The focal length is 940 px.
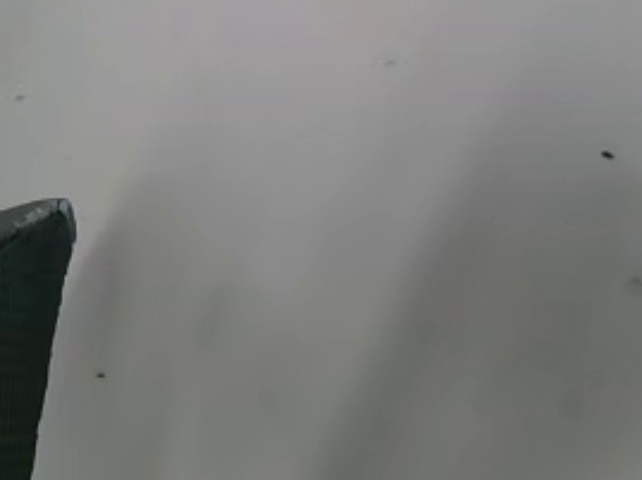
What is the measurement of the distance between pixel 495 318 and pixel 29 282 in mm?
54

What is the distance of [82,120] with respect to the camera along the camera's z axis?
12.5 cm

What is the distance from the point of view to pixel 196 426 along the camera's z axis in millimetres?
116

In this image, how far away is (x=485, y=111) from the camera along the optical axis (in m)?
0.117

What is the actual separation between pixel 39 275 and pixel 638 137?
0.236ft

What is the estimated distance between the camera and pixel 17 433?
0.281 ft

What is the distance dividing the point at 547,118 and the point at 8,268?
0.067m

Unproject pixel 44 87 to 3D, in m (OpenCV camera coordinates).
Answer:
(-0.038, -0.021, 0.127)

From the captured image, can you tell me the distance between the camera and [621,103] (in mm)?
115

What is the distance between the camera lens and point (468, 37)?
119mm

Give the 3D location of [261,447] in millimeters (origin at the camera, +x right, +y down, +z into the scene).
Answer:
(-7, 24, 115)

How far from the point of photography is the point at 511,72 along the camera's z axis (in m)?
0.118

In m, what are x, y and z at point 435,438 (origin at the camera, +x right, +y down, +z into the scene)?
(0.013, 0.023, 0.112)

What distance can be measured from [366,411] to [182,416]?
0.073ft

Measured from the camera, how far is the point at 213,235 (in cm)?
11.9

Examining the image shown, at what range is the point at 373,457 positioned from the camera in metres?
0.113

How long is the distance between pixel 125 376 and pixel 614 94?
0.230 ft

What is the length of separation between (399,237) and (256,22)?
0.115ft
